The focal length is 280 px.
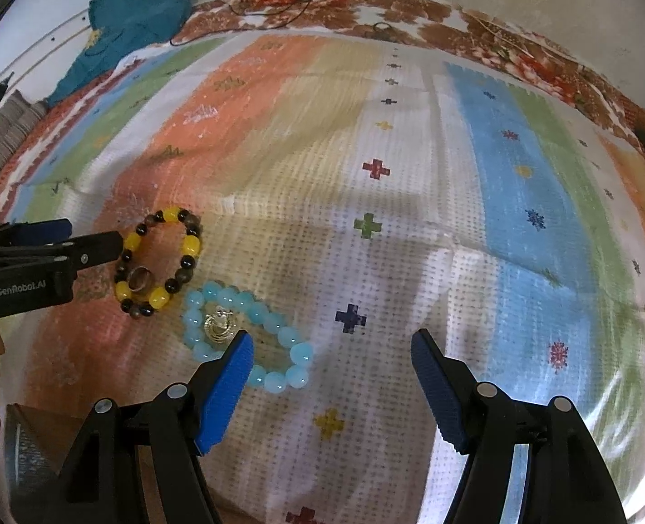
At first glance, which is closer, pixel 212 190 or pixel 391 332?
pixel 391 332

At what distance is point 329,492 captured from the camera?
0.101 m

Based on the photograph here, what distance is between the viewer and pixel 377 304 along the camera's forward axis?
0.148 meters

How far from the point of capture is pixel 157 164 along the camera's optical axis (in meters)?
0.211

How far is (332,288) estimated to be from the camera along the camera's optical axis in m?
0.154

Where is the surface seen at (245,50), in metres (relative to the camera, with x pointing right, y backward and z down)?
(-0.126, -0.333, -0.332)

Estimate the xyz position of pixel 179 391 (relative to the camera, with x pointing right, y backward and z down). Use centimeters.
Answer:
(-4.5, -7.1, 3.9)

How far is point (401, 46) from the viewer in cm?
36.4

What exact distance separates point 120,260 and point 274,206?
125 mm

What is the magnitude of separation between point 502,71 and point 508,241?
1.479ft

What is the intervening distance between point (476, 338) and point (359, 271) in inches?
3.05

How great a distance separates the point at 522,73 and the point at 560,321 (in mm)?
539

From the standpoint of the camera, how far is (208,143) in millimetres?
220

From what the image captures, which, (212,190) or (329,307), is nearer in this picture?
(329,307)

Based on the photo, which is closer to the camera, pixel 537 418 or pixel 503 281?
pixel 537 418

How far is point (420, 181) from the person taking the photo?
0.623 ft

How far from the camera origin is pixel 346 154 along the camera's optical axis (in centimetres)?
20.3

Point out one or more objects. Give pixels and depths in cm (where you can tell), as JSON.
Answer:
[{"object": "striped cloth", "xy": [474, 198], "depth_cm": 18.5}, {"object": "blue bracelet", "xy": [288, 338]}, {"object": "yellow bracelet", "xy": [159, 263]}]
